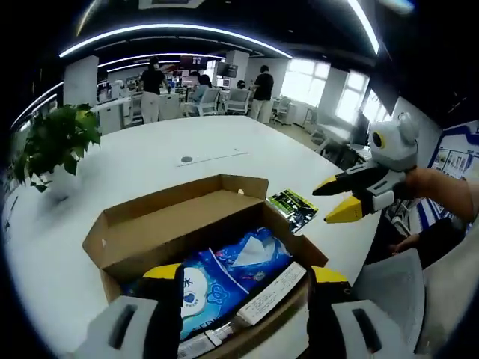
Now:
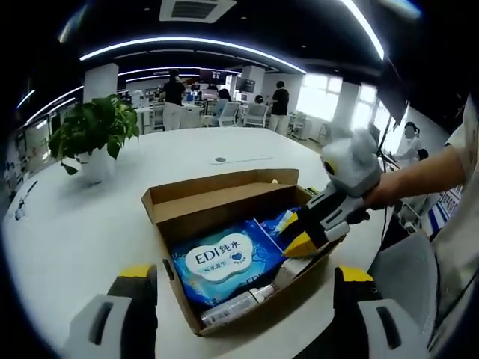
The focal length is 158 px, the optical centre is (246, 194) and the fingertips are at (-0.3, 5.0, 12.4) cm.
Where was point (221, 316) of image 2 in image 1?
[178, 356]
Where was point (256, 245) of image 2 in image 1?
[212, 281]
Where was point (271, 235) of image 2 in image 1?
[228, 271]
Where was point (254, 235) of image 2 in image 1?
[209, 269]
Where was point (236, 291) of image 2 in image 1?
[190, 334]
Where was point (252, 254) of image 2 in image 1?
[206, 294]
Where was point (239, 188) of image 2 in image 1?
[201, 200]
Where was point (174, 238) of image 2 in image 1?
[125, 277]
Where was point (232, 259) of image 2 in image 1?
[184, 301]
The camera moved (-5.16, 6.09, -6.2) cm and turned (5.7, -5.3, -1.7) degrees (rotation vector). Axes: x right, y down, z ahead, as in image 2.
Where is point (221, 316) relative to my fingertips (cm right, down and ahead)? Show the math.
In image 1: (178, 356)
Lens distortion: too large to triangulate
Depth by eye ≈ 15.3 cm
Right of the camera ≈ -3.2 cm
Down from the camera ≈ 15.3 cm
From the fingertips = (right, down, depth) − fingertips = (-3.2, 15.3, 15.3) − (-0.3, 5.0, 12.4) = (-2.9, 10.3, 2.9) cm
Between the fingers? no
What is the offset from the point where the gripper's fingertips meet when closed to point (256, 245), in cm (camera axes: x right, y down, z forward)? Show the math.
In image 1: (212, 281)
Lens distortion: too large to triangulate
Depth by eye ≈ 25.3 cm
Right of the camera ≈ 1.6 cm
Down from the camera ≈ 8.5 cm
From the fingertips = (right, down, depth) − fingertips = (1.6, 8.5, 25.3) − (-0.3, 5.0, 12.4) = (1.9, 3.5, 12.9) cm
Between the fingers? no
